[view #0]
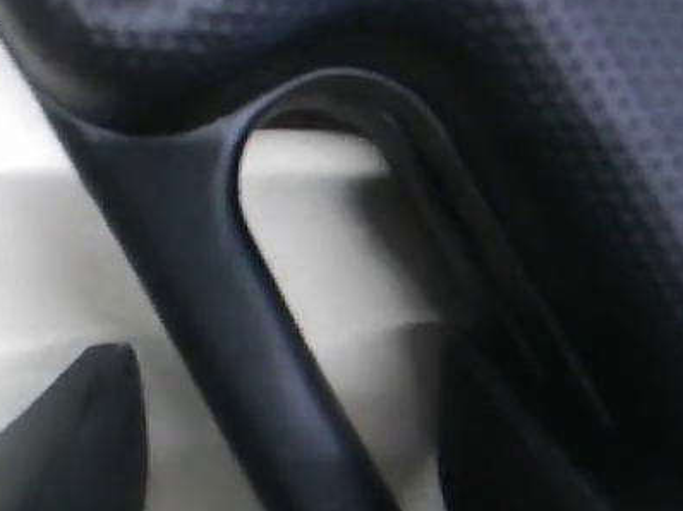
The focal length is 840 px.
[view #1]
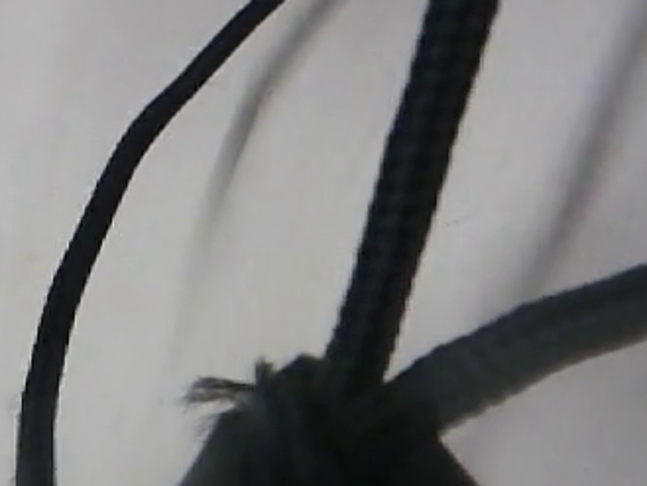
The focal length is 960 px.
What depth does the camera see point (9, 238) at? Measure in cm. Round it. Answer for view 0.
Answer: About 12 cm.
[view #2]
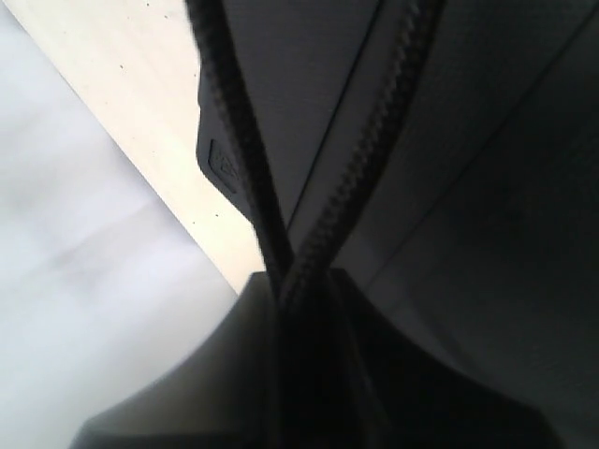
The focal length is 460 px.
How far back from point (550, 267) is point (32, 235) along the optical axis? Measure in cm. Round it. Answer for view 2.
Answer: About 31 cm.
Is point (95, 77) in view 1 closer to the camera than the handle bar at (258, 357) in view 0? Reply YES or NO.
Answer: NO.
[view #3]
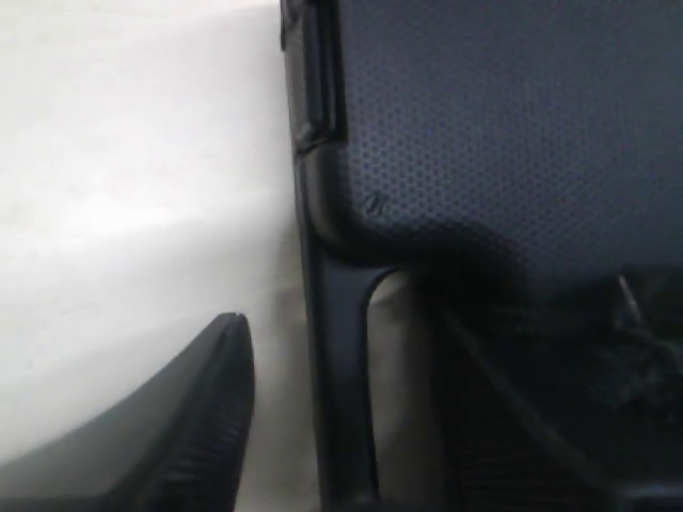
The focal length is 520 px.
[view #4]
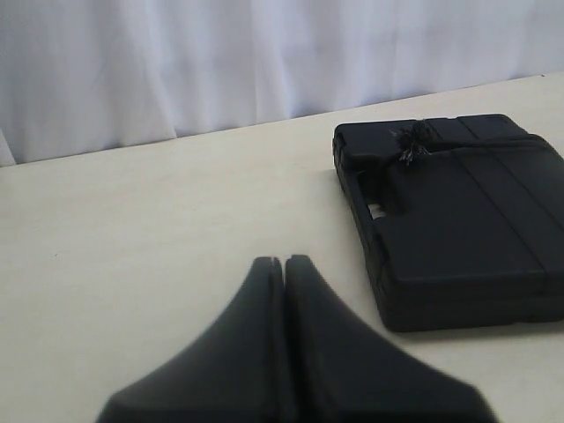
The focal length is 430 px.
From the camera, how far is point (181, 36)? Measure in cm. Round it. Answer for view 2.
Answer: About 29 cm.
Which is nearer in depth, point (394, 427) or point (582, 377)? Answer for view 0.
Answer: Point (582, 377).
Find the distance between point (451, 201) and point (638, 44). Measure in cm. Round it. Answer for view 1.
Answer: About 6 cm.
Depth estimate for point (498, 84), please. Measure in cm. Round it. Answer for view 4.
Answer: About 77 cm.
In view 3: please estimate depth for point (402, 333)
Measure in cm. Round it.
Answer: About 16 cm.
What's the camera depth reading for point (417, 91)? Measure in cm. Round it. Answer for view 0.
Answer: About 9 cm.
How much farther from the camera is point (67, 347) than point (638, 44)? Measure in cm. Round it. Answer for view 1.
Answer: About 5 cm.
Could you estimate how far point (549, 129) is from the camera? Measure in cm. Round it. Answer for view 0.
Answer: About 8 cm.
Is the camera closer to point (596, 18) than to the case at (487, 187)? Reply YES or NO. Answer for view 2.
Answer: YES.
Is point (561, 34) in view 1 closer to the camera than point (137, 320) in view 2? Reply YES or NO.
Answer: YES.
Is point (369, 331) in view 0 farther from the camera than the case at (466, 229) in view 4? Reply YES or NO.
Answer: NO.
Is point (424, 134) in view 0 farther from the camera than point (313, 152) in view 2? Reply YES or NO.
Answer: NO.
